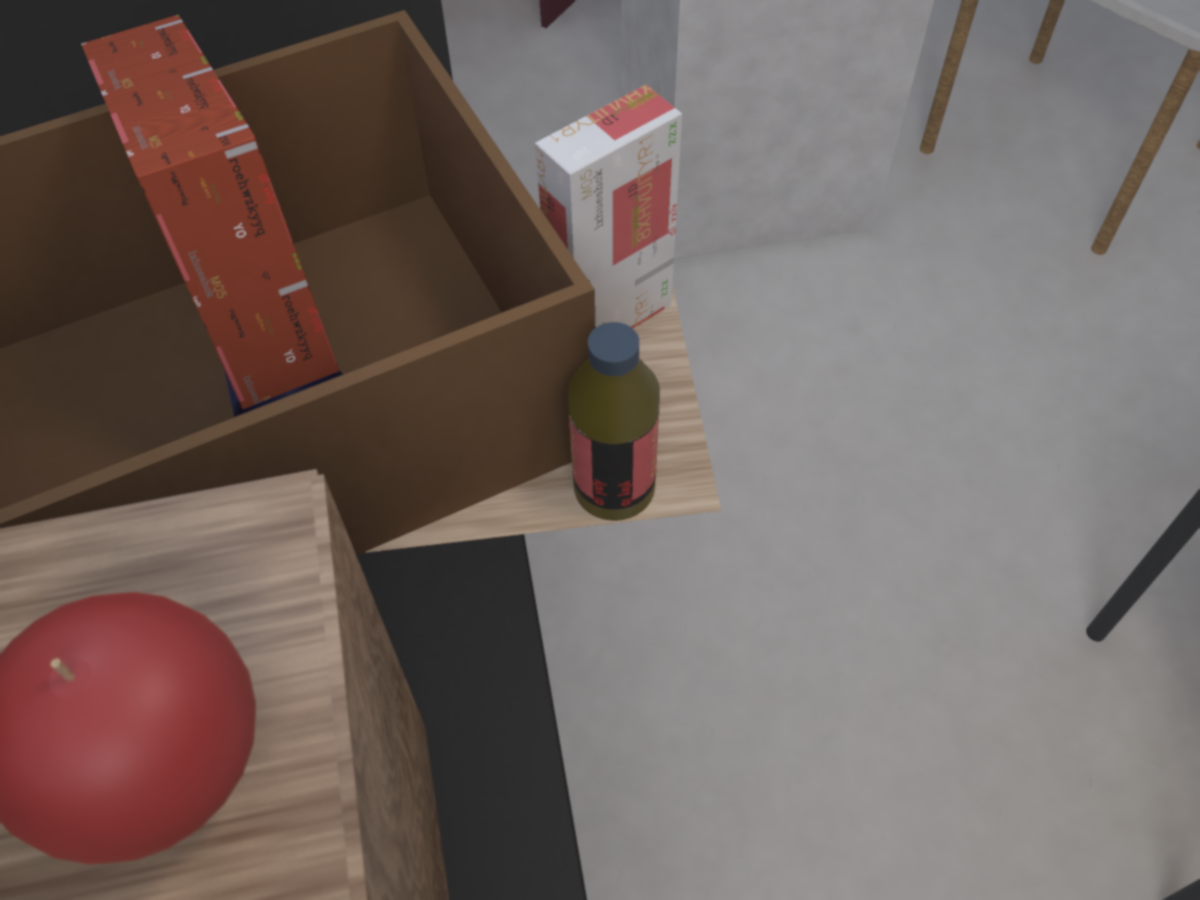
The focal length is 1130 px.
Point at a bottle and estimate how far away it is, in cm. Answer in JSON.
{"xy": [614, 425], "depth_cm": 67.9}
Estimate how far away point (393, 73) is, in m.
0.84
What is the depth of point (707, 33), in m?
1.67
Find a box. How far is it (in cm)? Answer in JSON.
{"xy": [617, 201], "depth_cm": 74.2}
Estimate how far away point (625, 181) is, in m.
0.73
